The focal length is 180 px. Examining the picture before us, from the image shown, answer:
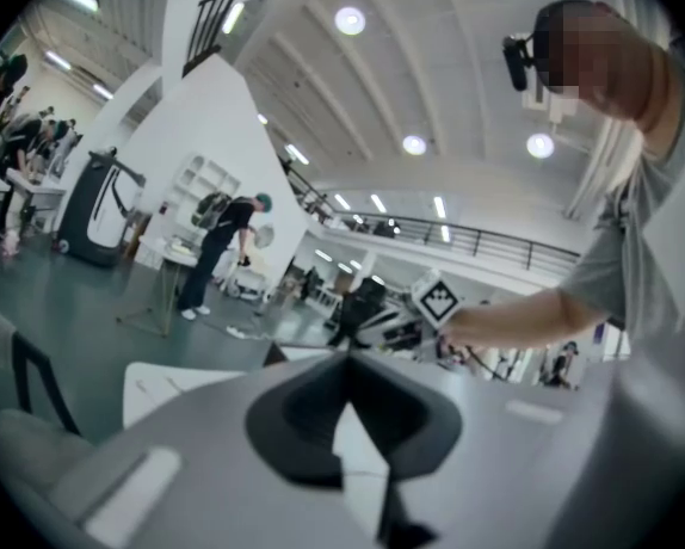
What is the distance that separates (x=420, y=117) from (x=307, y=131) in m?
4.350

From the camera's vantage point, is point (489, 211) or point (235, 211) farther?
point (489, 211)

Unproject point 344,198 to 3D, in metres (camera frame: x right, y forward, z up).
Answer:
(0.085, 8.697, 3.886)

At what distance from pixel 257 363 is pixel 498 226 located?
17.781ft

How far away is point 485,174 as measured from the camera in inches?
150.42

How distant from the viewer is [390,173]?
221.30 inches

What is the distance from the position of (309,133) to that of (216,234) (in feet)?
22.345

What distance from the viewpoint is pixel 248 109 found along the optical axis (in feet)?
7.640

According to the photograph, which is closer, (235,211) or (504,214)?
(235,211)

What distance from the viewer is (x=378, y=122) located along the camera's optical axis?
4.630 metres

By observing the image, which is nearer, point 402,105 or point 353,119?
point 402,105

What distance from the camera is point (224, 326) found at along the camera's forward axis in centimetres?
182.4

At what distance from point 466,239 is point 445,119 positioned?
11.129 feet

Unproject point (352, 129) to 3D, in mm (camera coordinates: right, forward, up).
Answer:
(342, 5143, 5055)

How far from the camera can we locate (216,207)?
146.2 cm

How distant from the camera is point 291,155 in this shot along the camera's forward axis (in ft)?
22.958

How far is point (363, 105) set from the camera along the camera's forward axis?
422.0cm

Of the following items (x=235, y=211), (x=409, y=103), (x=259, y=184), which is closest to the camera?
(x=235, y=211)

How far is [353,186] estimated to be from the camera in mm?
6482

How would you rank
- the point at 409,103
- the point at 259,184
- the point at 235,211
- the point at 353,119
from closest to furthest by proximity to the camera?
the point at 235,211, the point at 259,184, the point at 409,103, the point at 353,119

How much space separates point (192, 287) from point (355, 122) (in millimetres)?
6665

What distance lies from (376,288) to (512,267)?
11.392ft

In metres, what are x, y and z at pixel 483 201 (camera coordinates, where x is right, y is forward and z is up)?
(3.767, 3.790, 1.902)
